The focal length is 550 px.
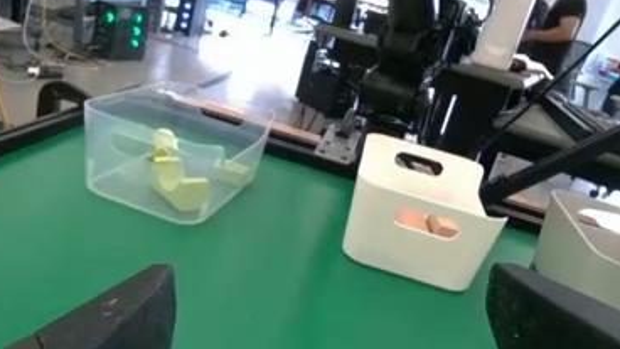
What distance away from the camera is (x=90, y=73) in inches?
151.22

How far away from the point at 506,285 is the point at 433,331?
1.231ft

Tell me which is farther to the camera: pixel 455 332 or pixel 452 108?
pixel 452 108

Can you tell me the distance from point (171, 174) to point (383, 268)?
0.705 feet

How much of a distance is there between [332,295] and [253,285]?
2.72 inches

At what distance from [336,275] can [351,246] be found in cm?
3.3

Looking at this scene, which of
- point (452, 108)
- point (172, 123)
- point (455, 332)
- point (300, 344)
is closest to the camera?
point (300, 344)

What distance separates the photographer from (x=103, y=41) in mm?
4274

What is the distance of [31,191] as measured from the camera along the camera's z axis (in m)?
0.487

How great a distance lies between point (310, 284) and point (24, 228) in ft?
0.794

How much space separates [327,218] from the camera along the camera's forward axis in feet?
2.005

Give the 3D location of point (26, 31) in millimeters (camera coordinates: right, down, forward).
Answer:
(-2073, -1044, 3901)

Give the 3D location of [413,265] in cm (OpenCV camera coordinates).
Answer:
(9.5, 8.5, 50.7)

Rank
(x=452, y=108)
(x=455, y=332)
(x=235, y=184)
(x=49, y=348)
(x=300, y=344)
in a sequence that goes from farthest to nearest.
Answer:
(x=452, y=108)
(x=235, y=184)
(x=455, y=332)
(x=300, y=344)
(x=49, y=348)

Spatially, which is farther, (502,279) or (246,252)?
(246,252)

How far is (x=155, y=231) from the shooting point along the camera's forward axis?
0.479 metres

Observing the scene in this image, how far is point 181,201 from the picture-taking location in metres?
0.489

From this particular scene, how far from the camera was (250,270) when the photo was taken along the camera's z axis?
0.462 m

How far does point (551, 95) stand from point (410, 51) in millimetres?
815

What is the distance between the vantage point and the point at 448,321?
0.473 metres

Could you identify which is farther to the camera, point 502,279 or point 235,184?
point 235,184

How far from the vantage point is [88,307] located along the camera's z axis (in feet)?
0.267

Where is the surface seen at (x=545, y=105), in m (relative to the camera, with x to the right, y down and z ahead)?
(0.533, -0.155, 1.278)
